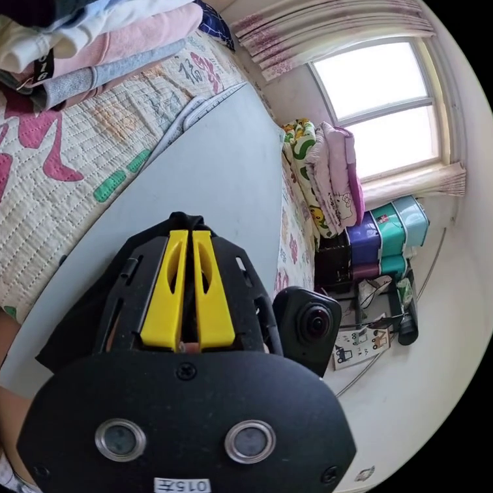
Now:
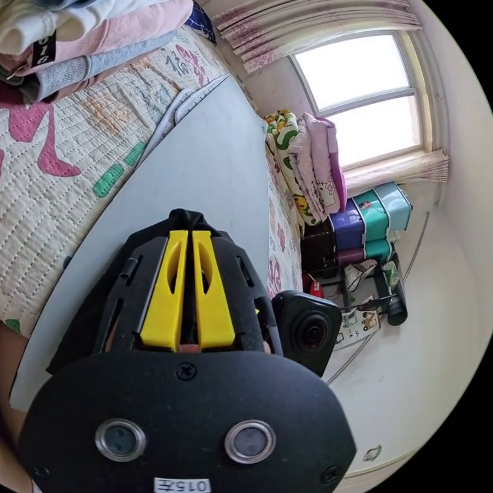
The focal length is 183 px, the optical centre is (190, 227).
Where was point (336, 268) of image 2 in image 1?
[350, 284]
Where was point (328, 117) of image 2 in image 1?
[347, 126]
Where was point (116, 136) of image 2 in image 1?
[121, 143]
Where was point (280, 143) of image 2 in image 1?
[297, 152]
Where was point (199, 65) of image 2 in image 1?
[214, 72]
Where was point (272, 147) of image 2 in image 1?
[289, 157]
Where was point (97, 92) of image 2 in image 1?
[105, 101]
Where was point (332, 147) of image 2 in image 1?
[350, 158]
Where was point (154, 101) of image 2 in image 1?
[164, 109]
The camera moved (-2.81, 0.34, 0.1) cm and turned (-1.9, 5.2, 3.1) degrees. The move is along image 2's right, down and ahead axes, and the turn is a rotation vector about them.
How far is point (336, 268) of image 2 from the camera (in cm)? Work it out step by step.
In image 1: (350, 284)
Lens distortion: too large to triangulate
Estimated depth ≈ 199.7 cm
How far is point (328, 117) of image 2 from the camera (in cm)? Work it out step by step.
In image 1: (347, 126)
Lens distortion: too large to triangulate
Estimated depth ≈ 161.2 cm
